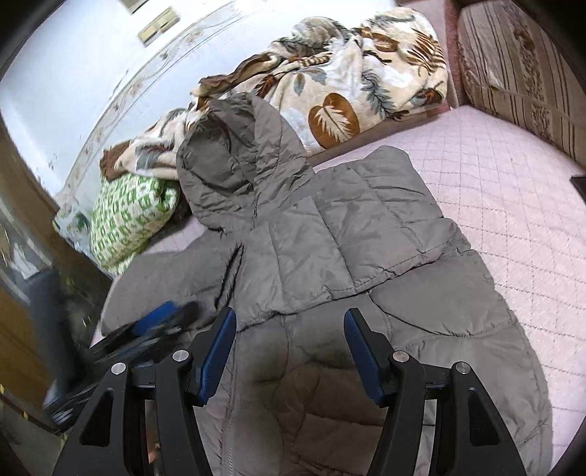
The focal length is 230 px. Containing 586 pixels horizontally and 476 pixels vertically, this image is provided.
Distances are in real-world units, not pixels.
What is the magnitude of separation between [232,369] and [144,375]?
0.172m

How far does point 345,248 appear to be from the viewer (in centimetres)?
23.0

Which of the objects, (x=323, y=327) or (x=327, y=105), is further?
(x=327, y=105)

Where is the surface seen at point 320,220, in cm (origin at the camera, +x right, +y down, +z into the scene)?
(3.9, -4.1, 28.1)

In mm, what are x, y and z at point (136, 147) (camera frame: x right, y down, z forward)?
(-438, -304, 484)

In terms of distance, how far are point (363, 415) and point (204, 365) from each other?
0.129m

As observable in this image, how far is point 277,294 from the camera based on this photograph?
0.237 m

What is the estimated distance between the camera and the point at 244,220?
0.404 m

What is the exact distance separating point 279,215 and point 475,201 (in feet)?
0.931

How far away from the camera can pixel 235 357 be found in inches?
8.82

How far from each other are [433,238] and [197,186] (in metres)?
0.437

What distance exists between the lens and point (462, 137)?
30.3 cm

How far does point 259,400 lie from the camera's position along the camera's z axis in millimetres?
175

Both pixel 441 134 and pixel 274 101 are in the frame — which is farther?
pixel 274 101

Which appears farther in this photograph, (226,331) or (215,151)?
(215,151)

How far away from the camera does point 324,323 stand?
7.91 inches

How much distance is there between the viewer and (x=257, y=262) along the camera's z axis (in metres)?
0.281

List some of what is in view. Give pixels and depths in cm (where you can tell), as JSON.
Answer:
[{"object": "pink quilted bed", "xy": [513, 204]}, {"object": "leaf-print blanket", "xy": [348, 84], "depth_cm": 37.1}]
